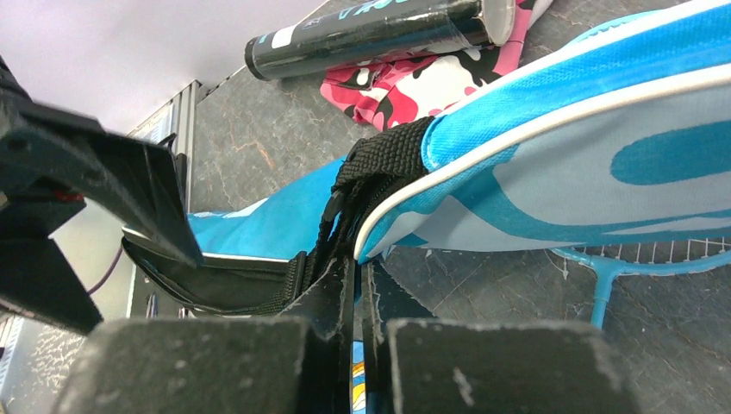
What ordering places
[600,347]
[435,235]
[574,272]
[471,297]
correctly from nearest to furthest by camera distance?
[600,347], [435,235], [574,272], [471,297]

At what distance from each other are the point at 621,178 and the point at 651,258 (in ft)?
0.645

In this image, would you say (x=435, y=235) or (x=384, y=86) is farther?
(x=384, y=86)

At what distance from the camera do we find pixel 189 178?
631 millimetres

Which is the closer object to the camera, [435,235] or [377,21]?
[435,235]

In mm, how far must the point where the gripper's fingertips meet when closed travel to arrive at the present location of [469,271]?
199

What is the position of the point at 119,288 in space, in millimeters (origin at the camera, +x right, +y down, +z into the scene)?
(-392, 129, 594)

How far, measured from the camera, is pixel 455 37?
34.7 centimetres

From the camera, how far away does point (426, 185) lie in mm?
104

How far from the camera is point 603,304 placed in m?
0.251

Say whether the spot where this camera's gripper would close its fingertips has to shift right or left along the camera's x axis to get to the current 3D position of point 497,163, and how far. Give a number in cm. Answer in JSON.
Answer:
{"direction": "right", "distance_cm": 3.8}

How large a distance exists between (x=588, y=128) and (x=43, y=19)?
87.4 centimetres

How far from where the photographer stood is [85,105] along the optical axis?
0.777 m

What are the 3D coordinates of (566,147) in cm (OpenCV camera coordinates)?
(5.2, -1.6, 9.5)

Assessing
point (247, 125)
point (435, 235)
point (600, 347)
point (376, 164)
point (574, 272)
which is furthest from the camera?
point (247, 125)

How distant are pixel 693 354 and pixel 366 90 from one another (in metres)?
0.378

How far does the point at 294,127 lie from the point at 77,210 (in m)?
0.328

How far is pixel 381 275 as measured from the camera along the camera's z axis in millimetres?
106

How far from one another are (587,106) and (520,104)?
1.5 cm

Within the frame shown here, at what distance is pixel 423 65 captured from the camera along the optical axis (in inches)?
15.83

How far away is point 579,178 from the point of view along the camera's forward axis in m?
0.106

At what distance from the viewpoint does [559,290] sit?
281mm

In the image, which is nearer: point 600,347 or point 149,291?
point 600,347

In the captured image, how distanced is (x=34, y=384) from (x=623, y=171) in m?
0.842

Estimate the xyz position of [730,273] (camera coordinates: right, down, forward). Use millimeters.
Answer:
(233, 42, 236)

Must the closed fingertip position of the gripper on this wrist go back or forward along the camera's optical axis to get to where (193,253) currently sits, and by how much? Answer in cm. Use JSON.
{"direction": "forward", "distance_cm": 7.8}

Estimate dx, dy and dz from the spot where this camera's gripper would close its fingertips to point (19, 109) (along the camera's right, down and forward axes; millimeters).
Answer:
(-142, -58, 5)
